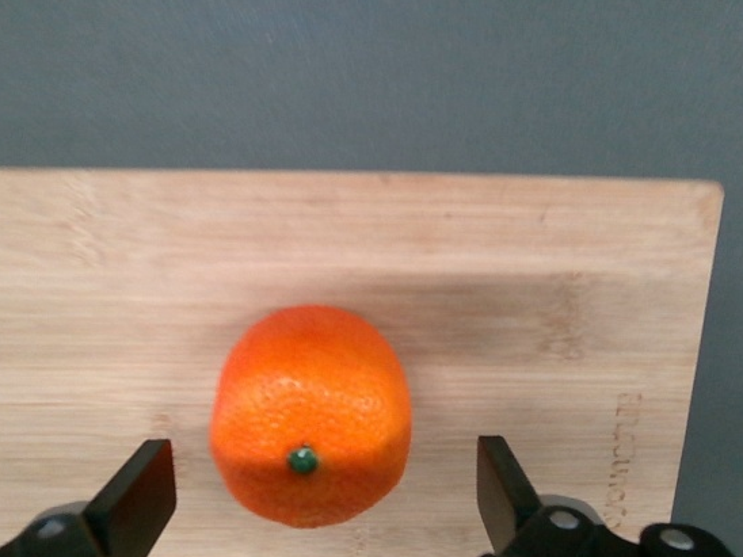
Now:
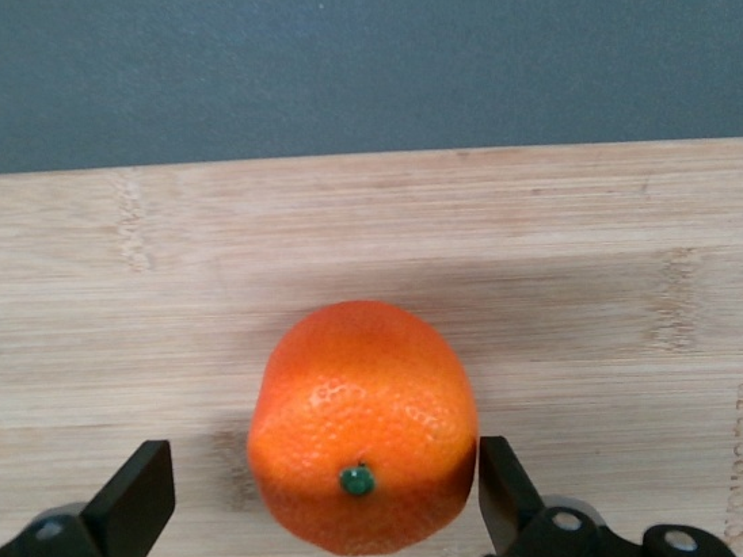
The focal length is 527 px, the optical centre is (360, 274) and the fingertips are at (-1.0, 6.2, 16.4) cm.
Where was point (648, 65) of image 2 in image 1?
[553, 109]
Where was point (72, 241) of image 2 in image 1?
[28, 234]
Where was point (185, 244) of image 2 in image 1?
[132, 243]
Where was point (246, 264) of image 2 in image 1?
[187, 264]
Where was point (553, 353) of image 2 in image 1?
[459, 358]
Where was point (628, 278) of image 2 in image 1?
[526, 296]
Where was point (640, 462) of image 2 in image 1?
[532, 459]
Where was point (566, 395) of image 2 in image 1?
[469, 396]
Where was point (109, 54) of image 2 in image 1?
[72, 65]
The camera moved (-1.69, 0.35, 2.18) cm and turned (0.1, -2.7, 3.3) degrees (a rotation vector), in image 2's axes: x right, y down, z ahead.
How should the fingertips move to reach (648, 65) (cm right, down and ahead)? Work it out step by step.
In image 1: (553, 109)
Lens distortion: small
Without the rotation = (553, 109) rotated by (-0.1, 2.7, -3.3) degrees = (571, 95)
Shift in x = 571 - 648 = -77 px
Pixels from centre = 571 - 360 = 211 px
Depth = (focal length · move right - pixels from centre · move ahead) / shift = (527 · (-1.69) - 211 · 2.18) / (-77) = (-890.63 - 459.98) / (-77) = -1350.61 / (-77) = 17.5 cm
Right of the camera = (x - centre x) · depth / focal length = (648 - 360) · 17.5 / 527 = 9.6 cm
Down from the camera = (y - centre y) · depth / focal length = (65 - 274) · 17.5 / 527 = -6.9 cm
Offset = (right, down, depth) - fingertips = (9.6, -6.9, 17.5) - (-1.0, 6.2, 16.4) = (10.6, -13.1, 1.1) cm
Would the fingertips close on that exact spot? no
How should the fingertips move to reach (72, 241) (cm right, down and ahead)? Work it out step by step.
In image 1: (28, 234)
Lens distortion: small, but the shift is too small to rely on once the turn is undone
Depth ≈ 18.0 cm
Right of the camera = (x - centre x) · depth / focal length = (72 - 360) · 18.0 / 527 = -9.8 cm
Down from the camera = (y - centre y) · depth / focal length = (241 - 274) · 18.0 / 527 = -1.1 cm
Offset = (right, down, depth) - fingertips = (-9.8, -1.1, 18.0) - (-1.0, 6.2, 16.4) = (-8.8, -7.3, 1.6) cm
Would the fingertips close on that exact spot? no
